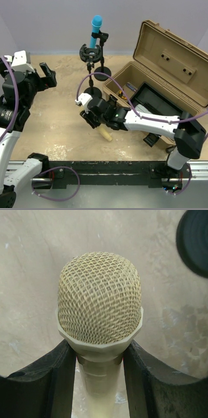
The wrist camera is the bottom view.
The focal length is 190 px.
### Give me the range from the camera to pixel (124, 242).
The camera is 258mm from pixel (124, 242).

### How far away does the cream mic at (100, 296) sit from the point where this was shot?
That's 88mm.

### Tell me the distance between the camera and pixel (164, 326).
I'd say 265mm.

